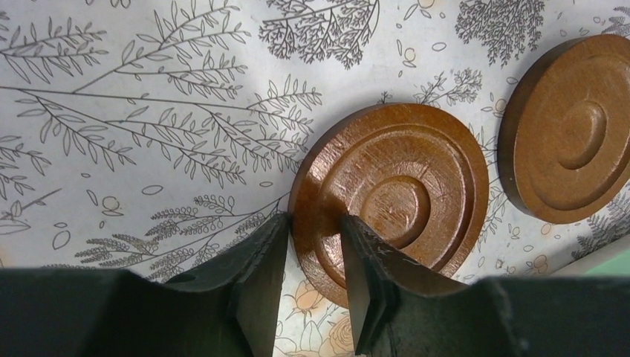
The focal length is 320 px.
Q1. How much extra distance from the camera does the surface at (597,99) have compared with the surface at (64,222)?
A: 5.9 centimetres
B: 3.0 centimetres
C: 11.8 centimetres
D: 1.5 centimetres
A1. A: 5.9 centimetres

Q2. Find out if the surface at (355,283) is farther than 7 centimetres from the camera
A: No
B: Yes
A2. B: Yes

Q3. For this image, determine the depth of the surface at (237,295).
A: 6.6 centimetres
B: 2.1 centimetres
C: 3.1 centimetres
D: 4.5 centimetres
A3. A: 6.6 centimetres

Q4. farther from camera: the surface at (431,114) or the surface at (580,23)?
A: the surface at (580,23)
B: the surface at (431,114)
A4. A: the surface at (580,23)

Q5. distance camera the surface at (342,195)
A: 2.5 centimetres
B: 8.2 centimetres
C: 4.6 centimetres
D: 14.8 centimetres
A5. D: 14.8 centimetres

Q6. Using depth, how far is the surface at (64,222) from the surface at (237,295)?
A: 3.0 centimetres
B: 10.3 centimetres
C: 6.8 centimetres
D: 4.5 centimetres
A6. B: 10.3 centimetres

Q7. Please determine how far apart the surface at (342,195) and the surface at (431,114) are.
A: 5.6 centimetres
B: 3.8 centimetres
A7. A: 5.6 centimetres

